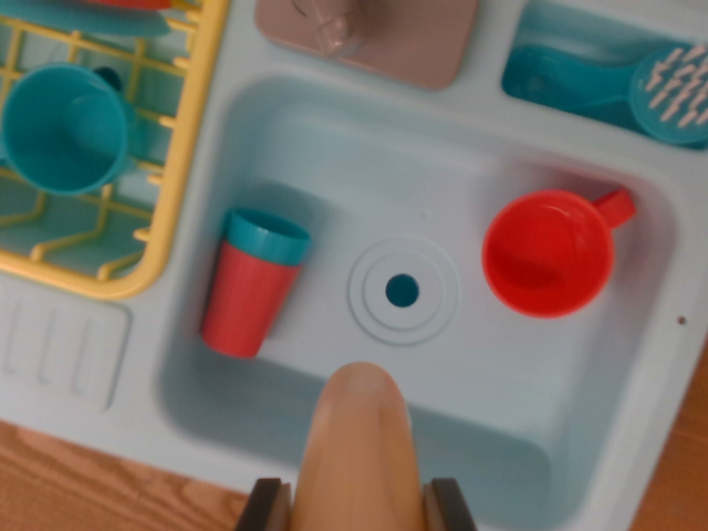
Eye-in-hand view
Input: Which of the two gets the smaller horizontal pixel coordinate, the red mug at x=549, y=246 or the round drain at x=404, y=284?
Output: The round drain
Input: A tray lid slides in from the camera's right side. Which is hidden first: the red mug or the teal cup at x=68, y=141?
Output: The red mug
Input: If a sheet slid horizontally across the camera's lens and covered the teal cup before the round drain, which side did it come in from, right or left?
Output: Left
